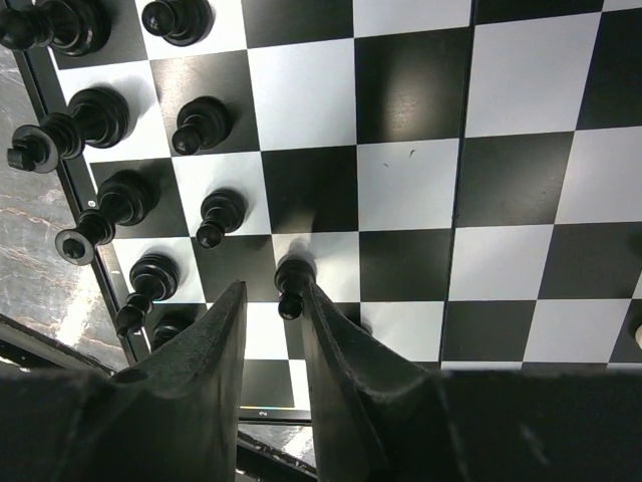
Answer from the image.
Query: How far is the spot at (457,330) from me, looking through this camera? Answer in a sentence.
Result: Along the camera's viewing axis, the spot at (457,330) is 17.7 cm out.
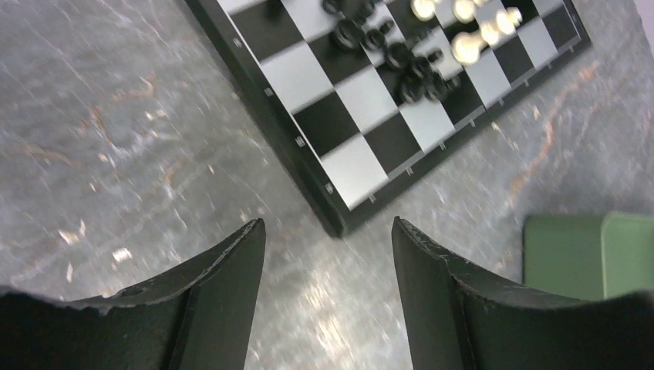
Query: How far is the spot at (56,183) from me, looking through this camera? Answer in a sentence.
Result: Along the camera's viewing axis, the spot at (56,183) is 16.4 cm out.
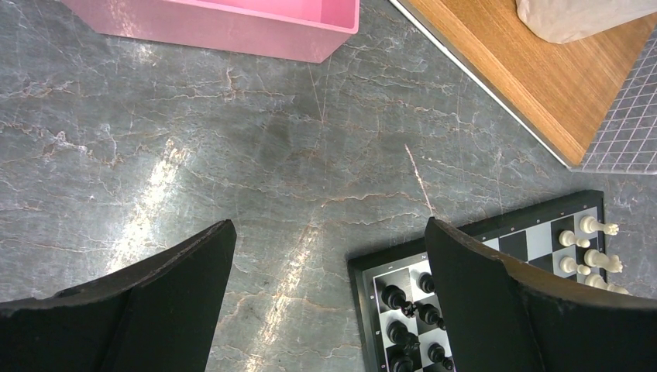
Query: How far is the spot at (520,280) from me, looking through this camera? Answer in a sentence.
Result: Along the camera's viewing axis, the spot at (520,280) is 8.1 cm out.
